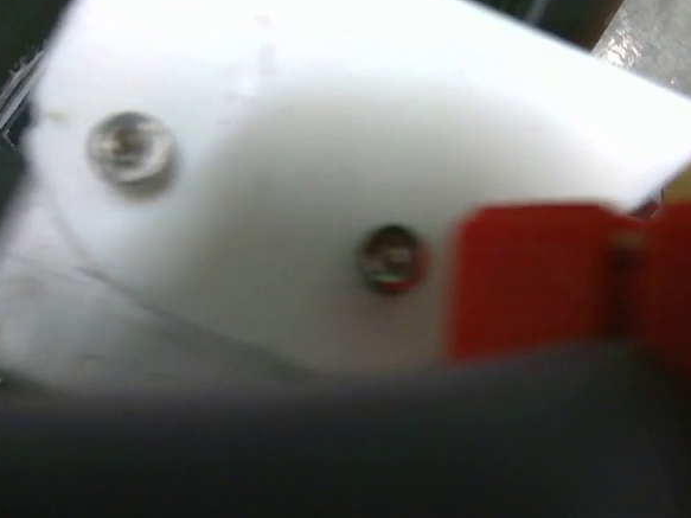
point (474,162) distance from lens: 36 mm.
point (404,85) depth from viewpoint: 36 mm.
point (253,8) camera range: 35 mm.
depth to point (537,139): 37 mm.
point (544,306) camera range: 34 mm.
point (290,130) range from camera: 35 mm.
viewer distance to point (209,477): 34 mm.
